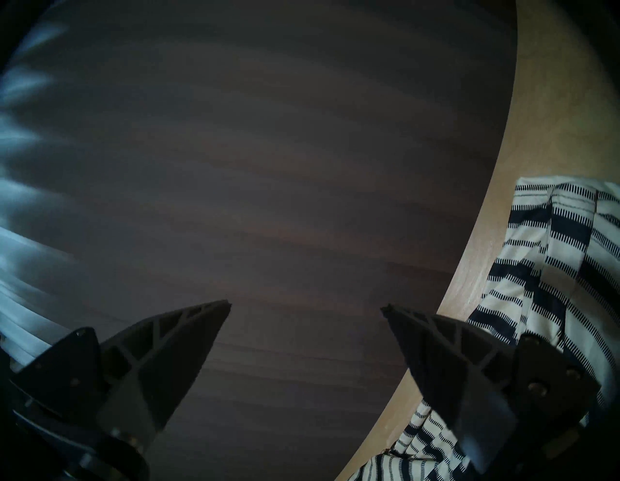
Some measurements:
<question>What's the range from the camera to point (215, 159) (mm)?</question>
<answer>about 598mm</answer>
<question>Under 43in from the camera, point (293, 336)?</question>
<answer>yes</answer>
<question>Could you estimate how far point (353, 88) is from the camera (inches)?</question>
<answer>about 22.5in</answer>
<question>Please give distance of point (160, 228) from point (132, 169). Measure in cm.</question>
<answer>about 19.0cm</answer>
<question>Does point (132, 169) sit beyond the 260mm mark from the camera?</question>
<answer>yes</answer>
